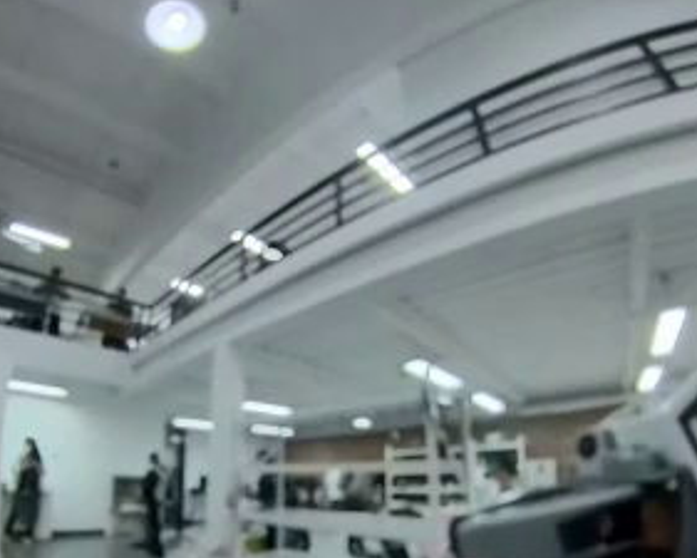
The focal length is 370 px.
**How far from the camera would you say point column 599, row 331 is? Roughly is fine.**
Its depth is about 3.7 metres.

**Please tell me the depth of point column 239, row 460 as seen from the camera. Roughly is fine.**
I'd estimate 2.9 metres.

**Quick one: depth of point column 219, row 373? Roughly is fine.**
3.3 metres.

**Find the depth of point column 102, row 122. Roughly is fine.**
Its depth is about 4.8 metres.

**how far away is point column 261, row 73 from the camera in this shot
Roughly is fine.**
Close to 4.7 metres.

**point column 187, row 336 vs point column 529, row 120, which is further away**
That's point column 187, row 336.

